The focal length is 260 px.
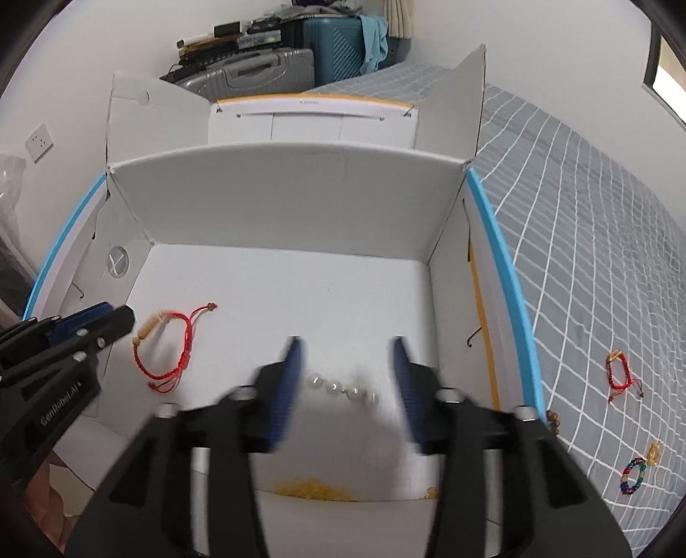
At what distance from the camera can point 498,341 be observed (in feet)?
0.38

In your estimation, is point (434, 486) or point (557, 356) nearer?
point (434, 486)

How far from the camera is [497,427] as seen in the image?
63 millimetres

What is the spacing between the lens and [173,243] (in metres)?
0.26

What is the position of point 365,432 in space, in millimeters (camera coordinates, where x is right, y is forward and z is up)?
(12, 173, -114)

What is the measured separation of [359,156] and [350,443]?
207 millimetres

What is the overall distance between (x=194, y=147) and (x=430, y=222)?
209 mm

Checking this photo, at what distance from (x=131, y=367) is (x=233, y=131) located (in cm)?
37.1

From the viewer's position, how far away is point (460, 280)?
17.6cm

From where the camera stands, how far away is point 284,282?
241 mm

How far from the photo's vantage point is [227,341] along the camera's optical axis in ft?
0.67

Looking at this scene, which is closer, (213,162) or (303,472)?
(303,472)

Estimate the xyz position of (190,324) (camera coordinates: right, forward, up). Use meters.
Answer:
(-0.146, 0.207, -0.042)

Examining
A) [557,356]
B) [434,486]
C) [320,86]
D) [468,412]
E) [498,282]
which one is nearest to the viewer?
[468,412]

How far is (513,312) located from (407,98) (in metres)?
0.76

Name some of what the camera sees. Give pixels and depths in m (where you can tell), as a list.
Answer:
- box (279, 193): 0.202 m
- grey checked bedspread (578, 257)
- red bracelet (621, 376)
- multicoloured bead bracelet (634, 470)

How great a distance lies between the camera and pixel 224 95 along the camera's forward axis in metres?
0.50

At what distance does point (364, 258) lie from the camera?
26.1 centimetres
